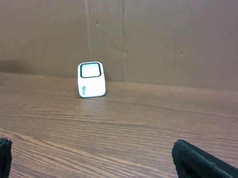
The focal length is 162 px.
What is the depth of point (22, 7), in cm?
69.8
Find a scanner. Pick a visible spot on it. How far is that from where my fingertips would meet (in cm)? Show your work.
Where the fingertips would meet: at (95, 147), depth: about 9.5 cm
Scanner: at (91, 79), depth: about 52.8 cm
Ahead = object depth - fingertip depth = 52.8 - 9.5 = 43.3 cm
Right of the fingertips: about -1.5 cm
Down from the fingertips: about -6.3 cm
Distance = sqrt(ahead^2 + right^2 + down^2) = sqrt(43.3^2 + (-1.5)^2 + (-6.3)^2) = 43.8 cm
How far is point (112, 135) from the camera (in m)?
0.370
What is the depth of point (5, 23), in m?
0.779
